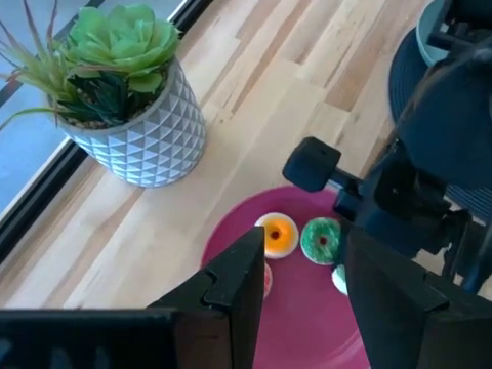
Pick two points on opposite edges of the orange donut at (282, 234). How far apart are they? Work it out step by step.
Actual size ~ 4.7 cm
Edges: (272, 213), (285, 255)
Apparent size = sqrt((285 - 272)**2 + (255 - 213)**2) = 44 px
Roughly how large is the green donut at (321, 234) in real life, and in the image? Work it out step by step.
Actual size ~ 4.8 cm
Edges: (316, 262), (324, 218)
Apparent size = sqrt((324 - 316)**2 + (262 - 218)**2) = 45 px
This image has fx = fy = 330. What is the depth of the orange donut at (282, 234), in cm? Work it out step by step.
Depth = focal length * actual size / apparent size = 330 * 4.7 / 44 = 35.2 cm
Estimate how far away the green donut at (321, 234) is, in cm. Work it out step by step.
Depth = focal length * actual size / apparent size = 330 * 4.8 / 45 = 35.2 cm
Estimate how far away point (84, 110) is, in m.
0.284
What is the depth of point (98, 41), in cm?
28.5
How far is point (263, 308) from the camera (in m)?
0.341
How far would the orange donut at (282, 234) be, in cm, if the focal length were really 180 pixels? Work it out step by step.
Depth = focal length * actual size / apparent size = 180 * 4.7 / 44 = 19.2 cm
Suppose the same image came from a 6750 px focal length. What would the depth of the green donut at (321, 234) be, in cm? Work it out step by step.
Depth = focal length * actual size / apparent size = 6750 * 4.8 / 45 = 720.0 cm
